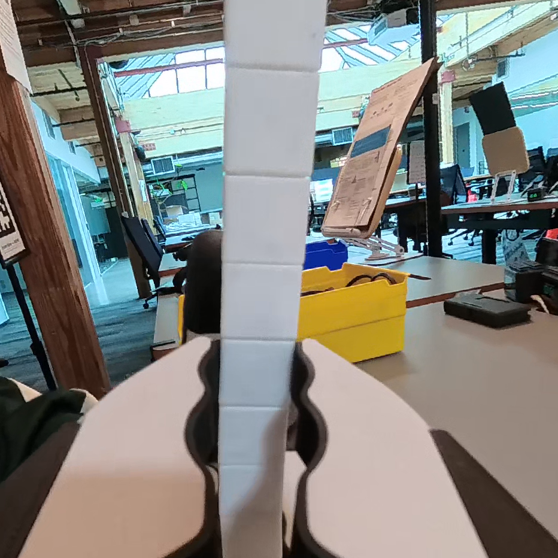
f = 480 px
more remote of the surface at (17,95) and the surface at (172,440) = surface at (17,95)
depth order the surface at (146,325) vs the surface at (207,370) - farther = surface at (146,325)
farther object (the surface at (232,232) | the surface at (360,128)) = surface at (360,128)
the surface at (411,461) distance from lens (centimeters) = 8.4
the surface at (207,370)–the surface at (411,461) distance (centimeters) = 5.2
